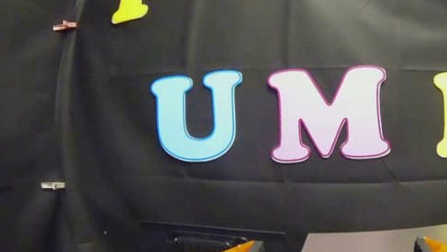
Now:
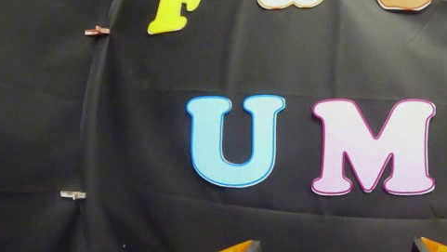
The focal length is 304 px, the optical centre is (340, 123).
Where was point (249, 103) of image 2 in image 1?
[208, 80]
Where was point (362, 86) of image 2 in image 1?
[314, 56]
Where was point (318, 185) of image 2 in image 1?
[277, 153]
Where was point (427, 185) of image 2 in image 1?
[383, 148]
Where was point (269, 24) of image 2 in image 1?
[225, 4]
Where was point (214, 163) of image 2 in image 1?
[179, 139]
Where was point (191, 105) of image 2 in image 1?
[155, 86]
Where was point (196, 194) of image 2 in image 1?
[165, 172]
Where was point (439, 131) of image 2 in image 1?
[391, 95]
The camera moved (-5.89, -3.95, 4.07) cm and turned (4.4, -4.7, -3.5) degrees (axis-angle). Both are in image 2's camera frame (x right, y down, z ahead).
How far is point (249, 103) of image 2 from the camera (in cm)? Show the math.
Same point in image 1: (208, 80)
Lens distortion: too large to triangulate
Estimated depth ≈ 89.6 cm
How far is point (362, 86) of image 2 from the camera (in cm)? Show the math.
Same point in image 1: (314, 56)
Lens distortion: too large to triangulate
Estimated depth ≈ 88.9 cm
